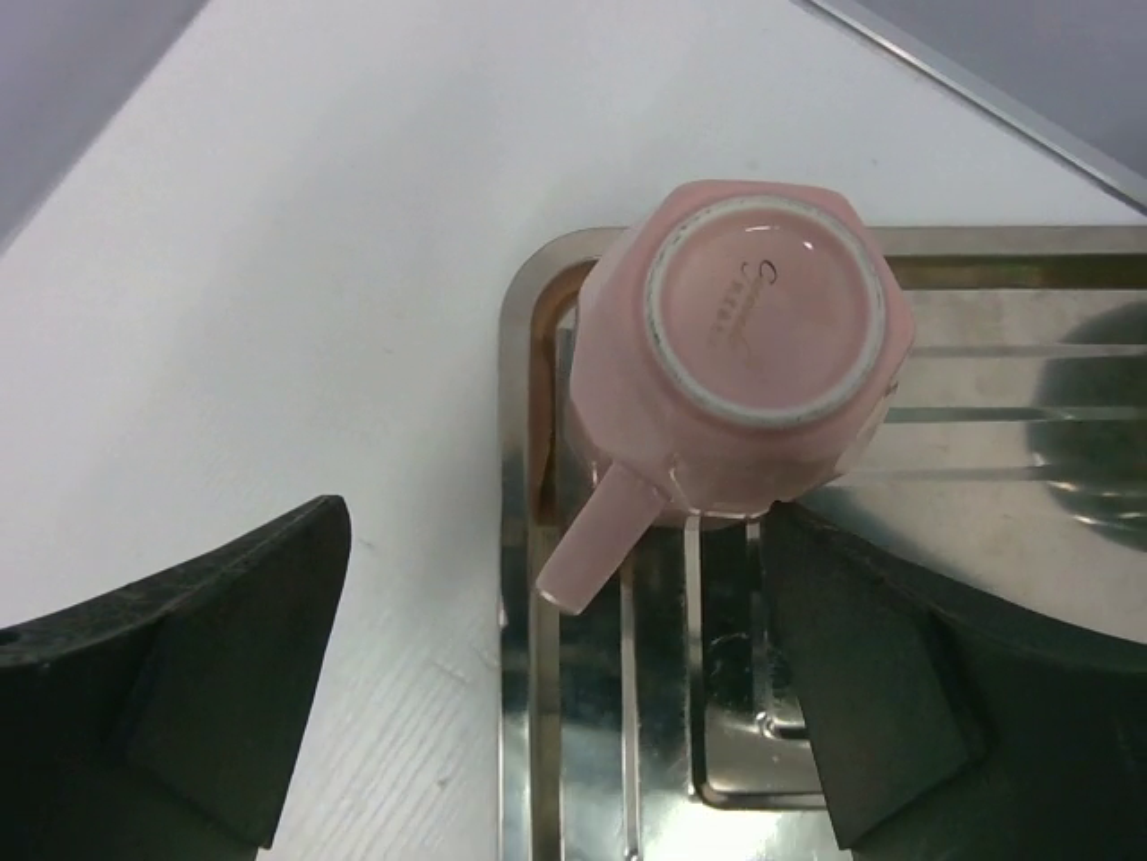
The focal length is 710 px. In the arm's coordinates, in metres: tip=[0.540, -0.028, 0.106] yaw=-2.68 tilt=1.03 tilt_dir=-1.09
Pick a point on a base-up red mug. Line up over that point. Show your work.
Base-up red mug: at (742, 345)
Spot straight below the gripper: (561, 522)
Offset right in the image ≈ 0.037 m
Offset up in the image ≈ 0.032 m
Image right, in the arm's axes = (cos(yaw), sin(yaw)) = (cos(-2.68), sin(-2.68)) = (-0.895, -0.445)
Image up, in the arm's axes = (-sin(yaw), cos(yaw)) = (0.445, -0.895)
Move = offset right * image right + offset up * image up = 0.037 * (-0.895, -0.445) + 0.032 * (0.445, -0.895) = (-0.019, -0.045) m
Goal = tip + move = (0.540, -0.028) + (-0.019, -0.045) = (0.521, -0.073) m
Distance to move = sqrt((-0.019)^2 + (-0.045)^2) = 0.049 m
Lined up before the move (within 0.02 m)? 0.049 >= 0.02, so no
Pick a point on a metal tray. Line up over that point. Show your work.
Metal tray: at (655, 745)
Spot straight below the gripper: (561, 522)
Offset right in the image ≈ 0.029 m
Offset up in the image ≈ -0.071 m
Image right, in the arm's axes = (cos(yaw), sin(yaw)) = (cos(-2.68), sin(-2.68)) = (-0.895, -0.445)
Image up, in the arm's axes = (-sin(yaw), cos(yaw)) = (0.445, -0.895)
Move = offset right * image right + offset up * image up = 0.029 * (-0.895, -0.445) + (-0.071) * (0.445, -0.895) = (-0.058, 0.051) m
Goal = tip + move = (0.540, -0.028) + (-0.058, 0.051) = (0.482, 0.023) m
Distance to move = sqrt((-0.058)^2 + 0.051^2) = 0.077 m
Lined up before the move (within 0.02 m)? 0.077 >= 0.02, so no
